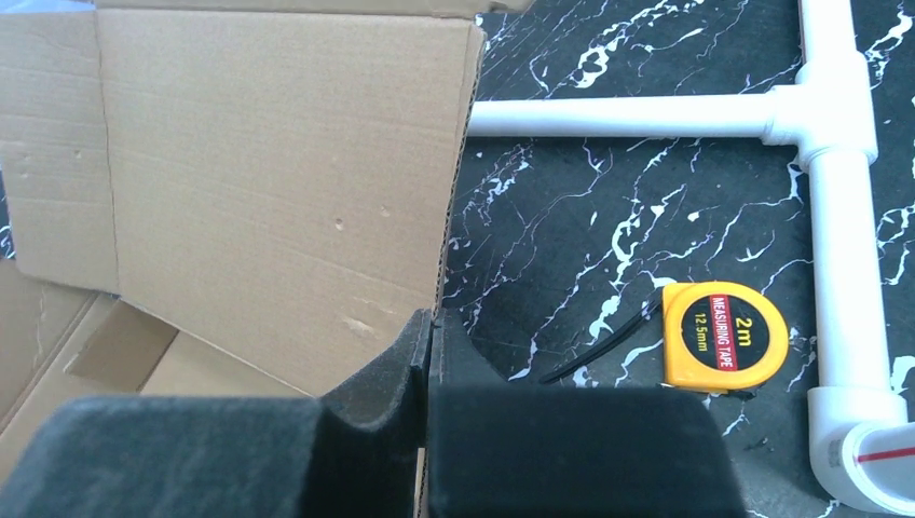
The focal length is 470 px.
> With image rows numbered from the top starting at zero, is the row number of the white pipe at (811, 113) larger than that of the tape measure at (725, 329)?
No
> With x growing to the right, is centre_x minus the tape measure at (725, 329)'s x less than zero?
Yes
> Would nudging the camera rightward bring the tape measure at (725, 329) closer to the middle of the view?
Yes
